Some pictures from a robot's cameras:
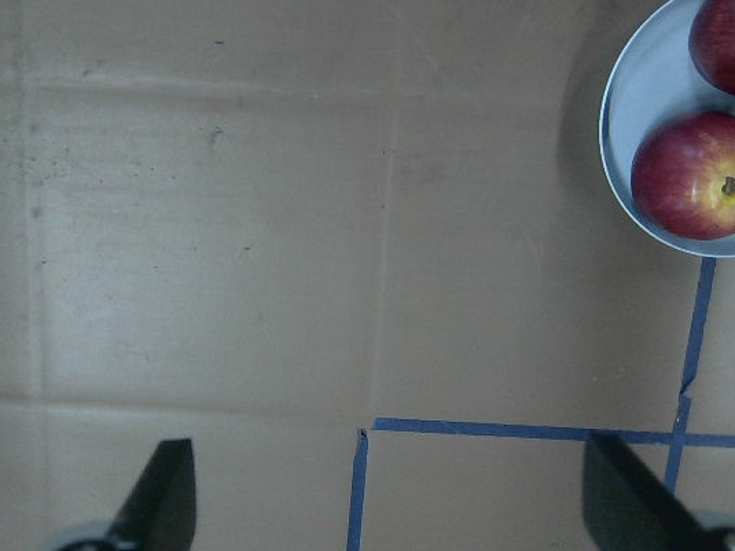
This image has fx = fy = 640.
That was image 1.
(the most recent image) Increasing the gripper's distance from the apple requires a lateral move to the left.
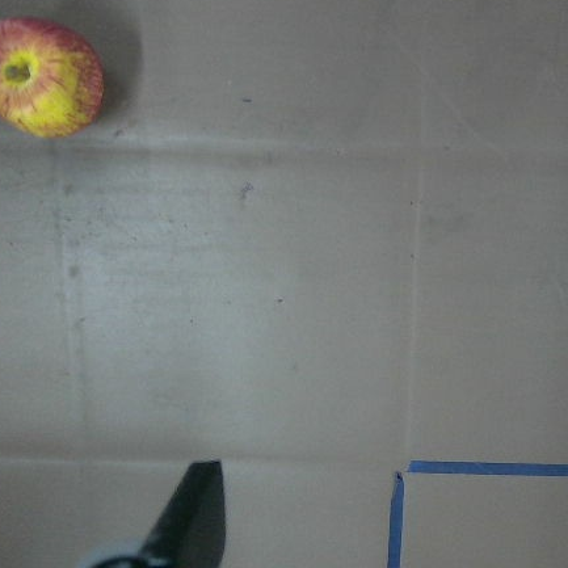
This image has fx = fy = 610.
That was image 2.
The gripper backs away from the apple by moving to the right.
